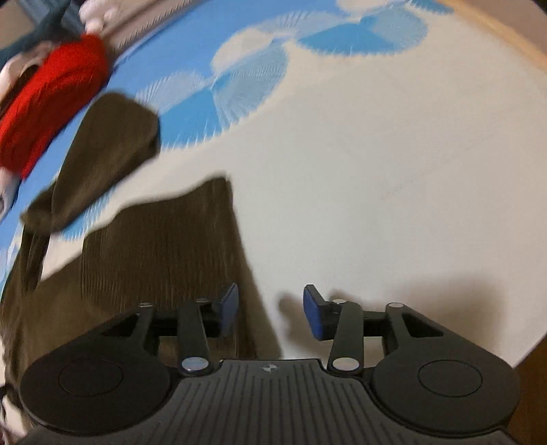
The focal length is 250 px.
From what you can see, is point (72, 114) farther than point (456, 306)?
Yes

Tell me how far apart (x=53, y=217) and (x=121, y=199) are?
0.238 m

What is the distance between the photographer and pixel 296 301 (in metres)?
0.205

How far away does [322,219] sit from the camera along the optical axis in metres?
0.223

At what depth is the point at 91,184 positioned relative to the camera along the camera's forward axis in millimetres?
356

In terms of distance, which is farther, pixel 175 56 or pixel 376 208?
pixel 175 56

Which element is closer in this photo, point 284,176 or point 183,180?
point 284,176

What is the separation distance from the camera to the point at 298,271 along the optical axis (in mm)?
214

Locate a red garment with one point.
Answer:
(51, 99)

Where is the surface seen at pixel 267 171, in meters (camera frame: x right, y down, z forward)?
(-0.006, -0.062, 0.262)

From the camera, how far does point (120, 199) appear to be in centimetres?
33.8

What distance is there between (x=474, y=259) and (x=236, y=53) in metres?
0.473

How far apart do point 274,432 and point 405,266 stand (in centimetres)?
18.2

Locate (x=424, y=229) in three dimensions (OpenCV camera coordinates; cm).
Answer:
(12.7, -0.1, 18.8)

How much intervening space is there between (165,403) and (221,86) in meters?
0.412

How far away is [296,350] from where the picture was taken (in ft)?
0.623

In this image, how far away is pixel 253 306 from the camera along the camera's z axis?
215 millimetres

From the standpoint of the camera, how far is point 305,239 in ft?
0.730
